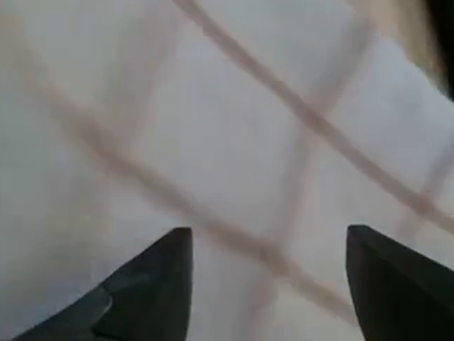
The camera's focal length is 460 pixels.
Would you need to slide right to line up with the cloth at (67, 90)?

no

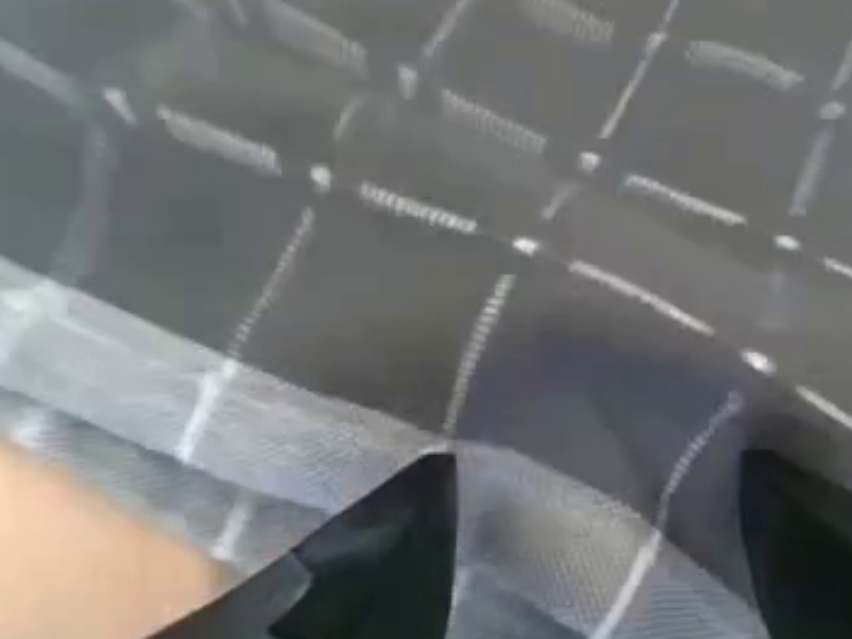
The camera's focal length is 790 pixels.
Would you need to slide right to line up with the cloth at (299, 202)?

no

